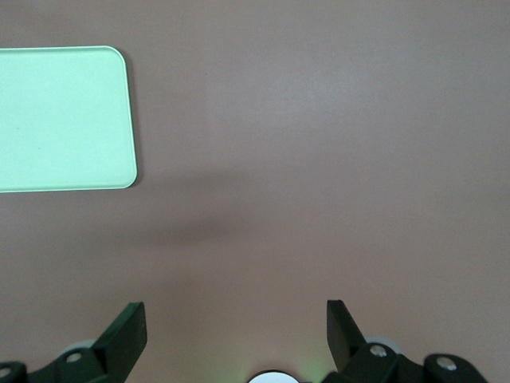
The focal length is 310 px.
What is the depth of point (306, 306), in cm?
67.9
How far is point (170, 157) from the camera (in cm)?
61.1
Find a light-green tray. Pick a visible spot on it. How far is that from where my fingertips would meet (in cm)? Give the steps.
Where the fingertips would meet: pixel (236, 305), depth ≈ 16.4 cm
Light-green tray: pixel (66, 127), depth ≈ 59.3 cm
Ahead = object depth − fingertip depth = 59.3 − 16.4 = 42.9 cm
Right of the fingertips ≈ -35.9 cm
Down from the fingertips ≈ -18.7 cm
Total distance = √(ahead² + right² + down²) = √(42.9² + (-35.9)² + (-18.7)²) = 59.0 cm
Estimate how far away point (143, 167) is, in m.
0.61
